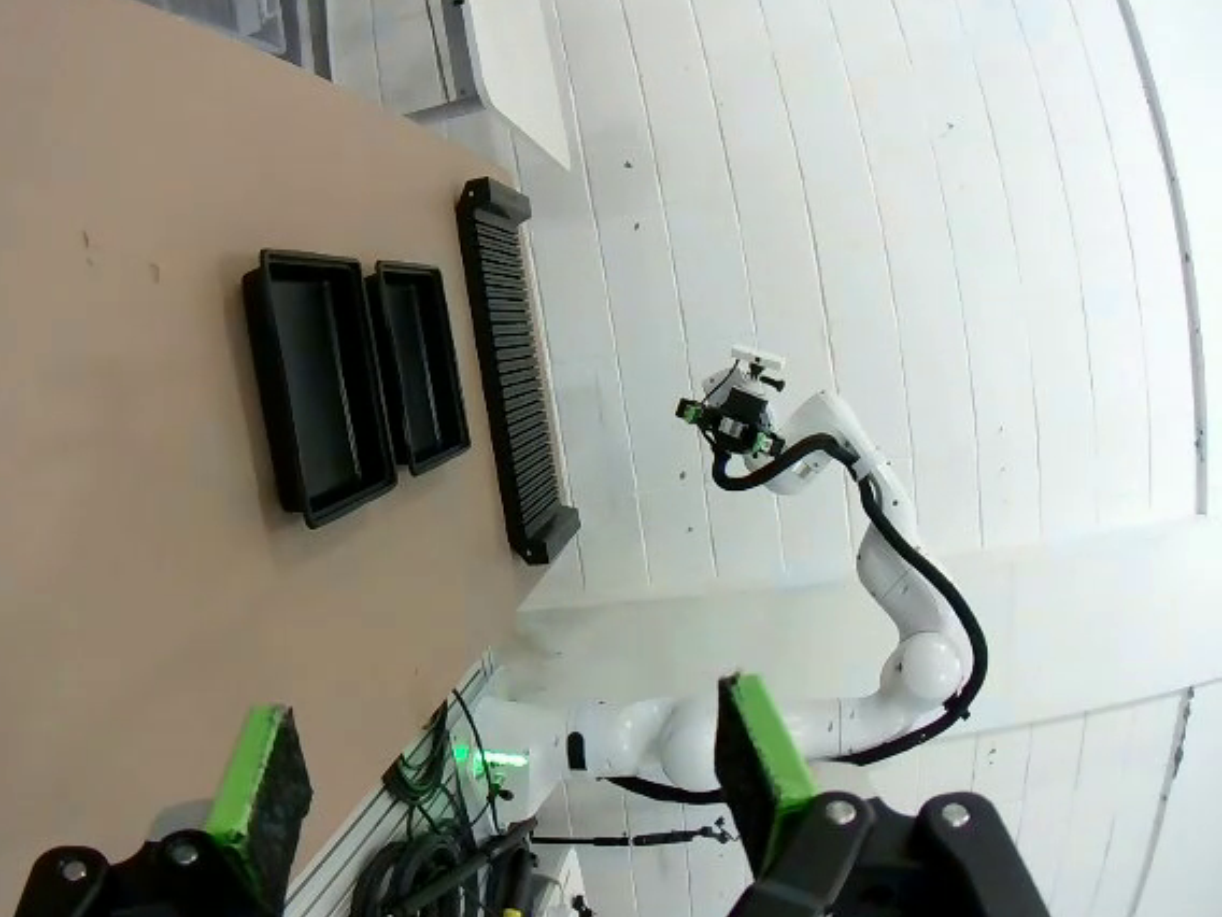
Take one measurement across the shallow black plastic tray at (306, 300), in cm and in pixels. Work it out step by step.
Physical size ≈ 18.9 cm
Edges: (297, 253), (341, 512)
Size in the image = √((341 - 297)² + (512 - 253)²) = 263 px
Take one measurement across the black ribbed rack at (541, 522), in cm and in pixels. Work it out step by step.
Physical size ≈ 47.6 cm
Edges: (487, 179), (548, 562)
Size in the image = √((548 - 487)² + (562 - 179)²) = 388 px
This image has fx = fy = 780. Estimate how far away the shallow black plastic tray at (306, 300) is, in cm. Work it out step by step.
Depth = focal length · physical size / size in the image = 780 · 18.9 / 263 = 56.1 cm
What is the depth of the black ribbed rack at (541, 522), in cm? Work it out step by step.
Depth = focal length · physical size / size in the image = 780 · 47.6 / 388 = 95.7 cm
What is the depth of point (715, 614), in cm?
207.1
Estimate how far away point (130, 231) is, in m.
0.394
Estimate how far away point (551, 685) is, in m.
2.242
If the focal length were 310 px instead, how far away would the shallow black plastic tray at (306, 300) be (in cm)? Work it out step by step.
Depth = focal length · physical size / size in the image = 310 · 18.9 / 263 = 22.3 cm
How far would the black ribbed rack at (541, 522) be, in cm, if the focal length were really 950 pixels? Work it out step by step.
Depth = focal length · physical size / size in the image = 950 · 47.6 / 388 = 116.5 cm
